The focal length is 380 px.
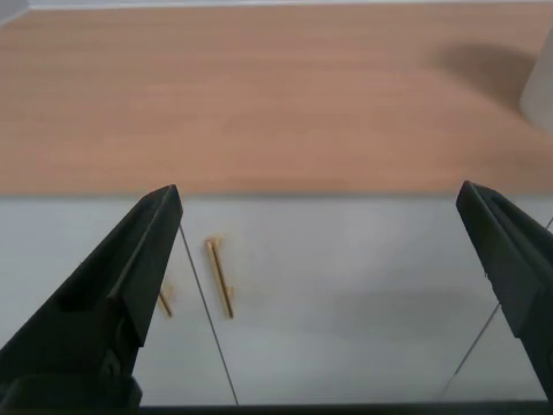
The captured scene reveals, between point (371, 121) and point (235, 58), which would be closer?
point (371, 121)

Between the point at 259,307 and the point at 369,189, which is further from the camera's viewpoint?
the point at 259,307

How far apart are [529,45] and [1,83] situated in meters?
0.784

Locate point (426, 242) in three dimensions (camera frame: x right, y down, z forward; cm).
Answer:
(15.8, 3.7, 38.5)

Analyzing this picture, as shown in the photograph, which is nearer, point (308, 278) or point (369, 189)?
point (369, 189)

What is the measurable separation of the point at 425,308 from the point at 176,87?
0.442 m

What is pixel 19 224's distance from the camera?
1.291ft

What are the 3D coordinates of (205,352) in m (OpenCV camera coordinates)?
(-0.119, 0.243, 0.629)

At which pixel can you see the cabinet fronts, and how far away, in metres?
[330,300], 0.482 metres

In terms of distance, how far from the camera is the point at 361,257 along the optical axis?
1.345 feet

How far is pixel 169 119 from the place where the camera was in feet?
1.409

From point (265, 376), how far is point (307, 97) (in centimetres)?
53.2

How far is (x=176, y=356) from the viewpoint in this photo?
25.65 inches

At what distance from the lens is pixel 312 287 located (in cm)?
46.2

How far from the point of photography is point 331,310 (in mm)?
502

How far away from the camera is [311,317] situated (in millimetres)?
518

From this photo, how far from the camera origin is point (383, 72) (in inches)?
20.07

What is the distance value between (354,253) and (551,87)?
0.255 meters
